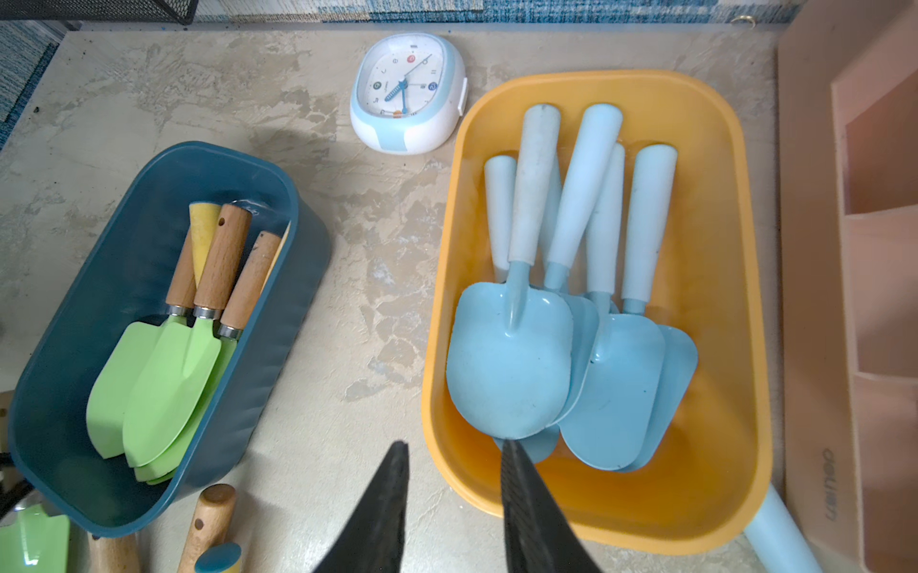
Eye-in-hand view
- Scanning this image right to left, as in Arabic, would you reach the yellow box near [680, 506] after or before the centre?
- before
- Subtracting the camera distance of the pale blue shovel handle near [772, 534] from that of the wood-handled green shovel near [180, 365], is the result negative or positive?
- positive
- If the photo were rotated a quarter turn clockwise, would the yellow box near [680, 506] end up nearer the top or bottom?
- bottom
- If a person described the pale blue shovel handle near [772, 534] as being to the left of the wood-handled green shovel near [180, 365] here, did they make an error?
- yes
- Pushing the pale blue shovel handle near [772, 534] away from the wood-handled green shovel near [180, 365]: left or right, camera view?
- right
